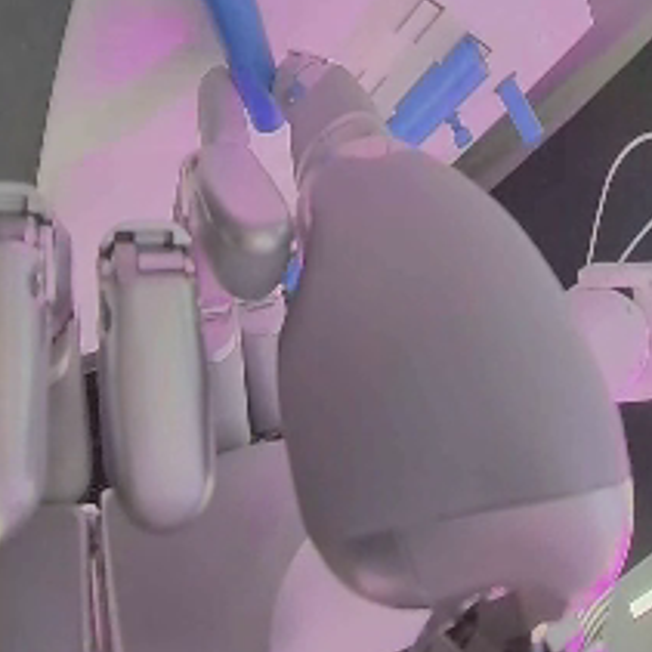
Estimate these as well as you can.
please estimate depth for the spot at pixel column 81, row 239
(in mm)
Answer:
Looks like 176 millimetres.
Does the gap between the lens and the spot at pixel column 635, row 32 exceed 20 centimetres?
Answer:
yes
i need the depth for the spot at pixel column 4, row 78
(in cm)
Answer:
Roughly 9.0 centimetres from the viewpoint.
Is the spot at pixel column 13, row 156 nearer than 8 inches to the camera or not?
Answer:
yes
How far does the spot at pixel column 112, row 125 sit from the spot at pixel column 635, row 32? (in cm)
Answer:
The distance is about 62.9 centimetres.
